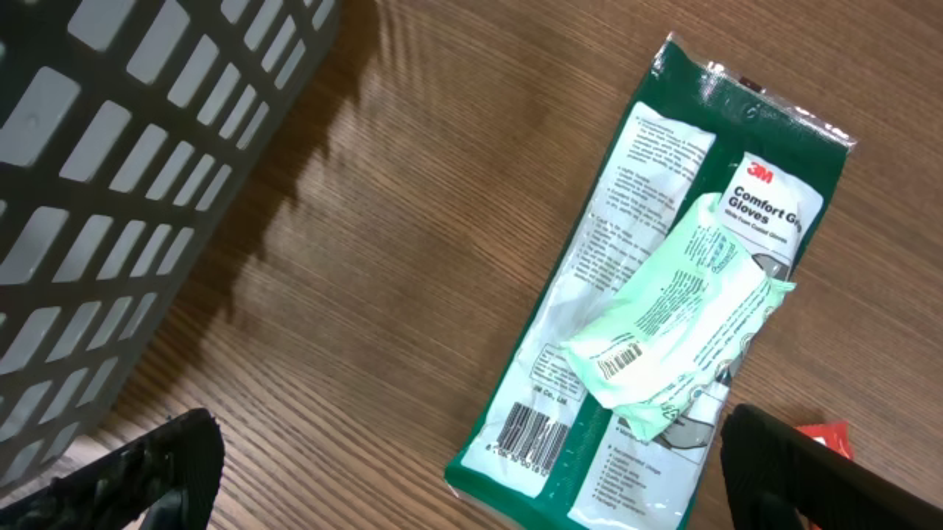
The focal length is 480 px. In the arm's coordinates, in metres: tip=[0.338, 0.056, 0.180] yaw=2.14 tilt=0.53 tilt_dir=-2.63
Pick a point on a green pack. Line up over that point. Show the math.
Green pack: at (551, 464)
Going straight down, the gripper lands at: (460, 346)
Gap right in the picture ≈ 0.052 m
Gap up in the picture ≈ -0.065 m
Picture right, in the arm's axes = (cos(yaw), sin(yaw)) = (cos(2.14), sin(2.14)) = (-0.539, 0.842)
Picture up, in the arm's axes = (-sin(yaw), cos(yaw)) = (-0.842, -0.539)
Move = gap right * picture right + gap up * picture up = 0.052 * (-0.539, 0.842) + (-0.065) * (-0.842, -0.539) = (0.027, 0.079) m
New position = tip + move = (0.338, 0.056) + (0.027, 0.079) = (0.365, 0.135) m
Distance to move = sqrt(0.027^2 + 0.079^2) = 0.083 m
Lined up to begin with (within 0.02 m)? 0.083 >= 0.02, so no
